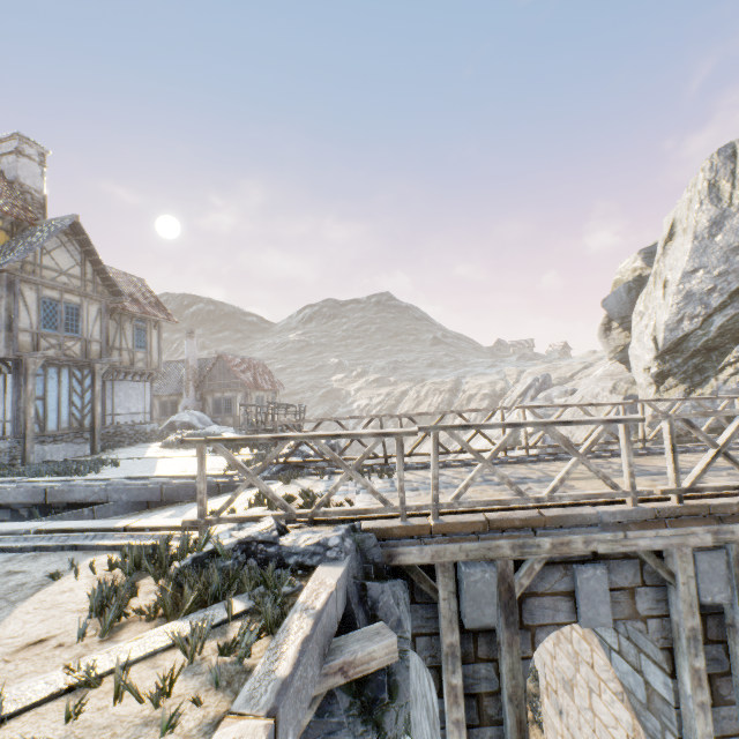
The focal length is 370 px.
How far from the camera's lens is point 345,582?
3.78m

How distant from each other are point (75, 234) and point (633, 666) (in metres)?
22.0

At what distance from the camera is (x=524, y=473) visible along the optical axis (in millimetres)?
7289

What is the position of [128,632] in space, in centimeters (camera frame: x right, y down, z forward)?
(-193, 211, 297)

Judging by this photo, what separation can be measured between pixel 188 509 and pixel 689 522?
827 cm

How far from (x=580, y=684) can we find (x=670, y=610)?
3361mm

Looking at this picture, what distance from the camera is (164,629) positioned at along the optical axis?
269 centimetres

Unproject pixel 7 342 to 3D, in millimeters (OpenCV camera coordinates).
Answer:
(-12989, -974, 13258)

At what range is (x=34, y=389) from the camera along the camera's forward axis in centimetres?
1367

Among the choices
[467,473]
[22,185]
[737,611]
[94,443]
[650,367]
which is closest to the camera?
[737,611]

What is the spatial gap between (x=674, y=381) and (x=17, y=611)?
2409cm

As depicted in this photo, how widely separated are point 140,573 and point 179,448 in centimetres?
1358

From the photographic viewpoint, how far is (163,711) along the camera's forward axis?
6.61 ft

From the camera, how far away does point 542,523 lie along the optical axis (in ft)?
15.3

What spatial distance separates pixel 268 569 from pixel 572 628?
6.66 m

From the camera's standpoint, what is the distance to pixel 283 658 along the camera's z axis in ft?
8.10

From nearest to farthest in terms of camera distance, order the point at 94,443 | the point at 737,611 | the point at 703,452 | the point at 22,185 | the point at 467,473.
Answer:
the point at 737,611, the point at 467,473, the point at 703,452, the point at 94,443, the point at 22,185

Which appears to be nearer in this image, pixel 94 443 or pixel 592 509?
pixel 592 509

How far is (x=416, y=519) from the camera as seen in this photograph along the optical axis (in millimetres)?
4734

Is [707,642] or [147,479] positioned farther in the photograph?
[147,479]

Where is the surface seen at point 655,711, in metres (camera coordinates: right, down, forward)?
(3.88, 4.65, 5.02)

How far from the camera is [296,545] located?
404 cm

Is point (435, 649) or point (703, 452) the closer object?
point (435, 649)
